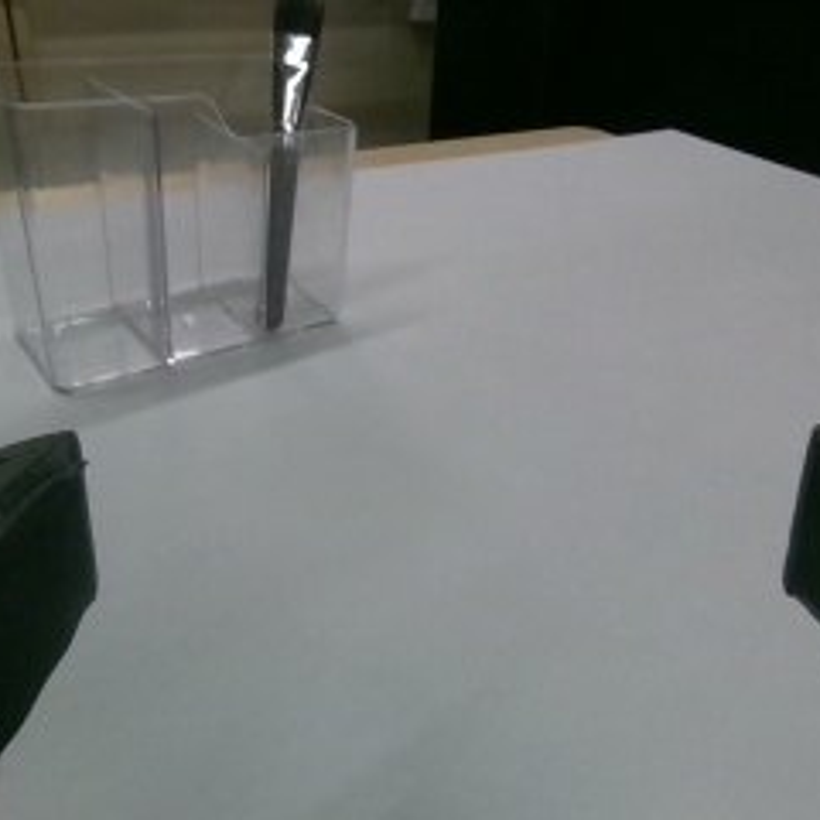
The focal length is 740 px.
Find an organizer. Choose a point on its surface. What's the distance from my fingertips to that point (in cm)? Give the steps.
Where the fingertips would meet: at (429, 459), depth ≈ 11.4 cm
Organizer: at (128, 145), depth ≈ 23.5 cm
Forward = object depth - fingertip depth = 23.5 - 11.4 = 12.1 cm
Right of the fingertips ≈ -8.5 cm
Down from the fingertips ≈ -9.2 cm
Straight-line distance = √(forward² + right² + down²) = √(12.1² + (-8.5)² + (-9.2)²) = 17.4 cm
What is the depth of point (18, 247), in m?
0.25
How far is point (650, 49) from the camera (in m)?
1.26
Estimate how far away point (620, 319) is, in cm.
36.2
